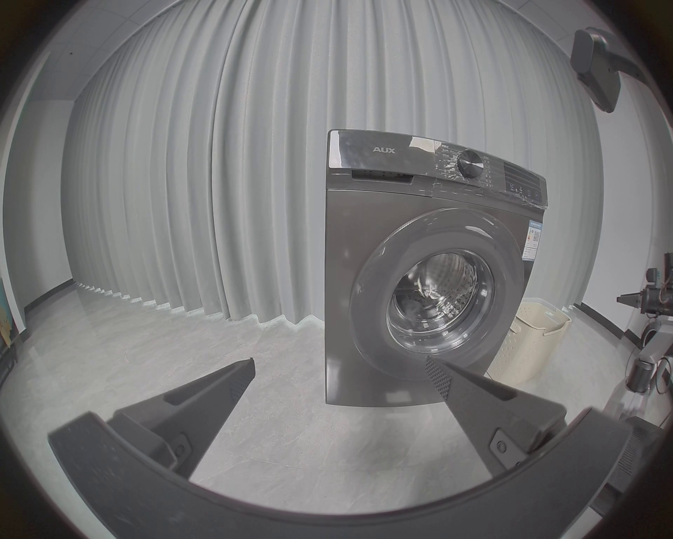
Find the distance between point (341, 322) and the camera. It's roughly 44.1 centimetres from the lens.
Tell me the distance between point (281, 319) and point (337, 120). It comes to 113.4 centimetres.
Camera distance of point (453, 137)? I'd say 66.4 centimetres.
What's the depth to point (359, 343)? Somewhere near 42.5 centimetres.
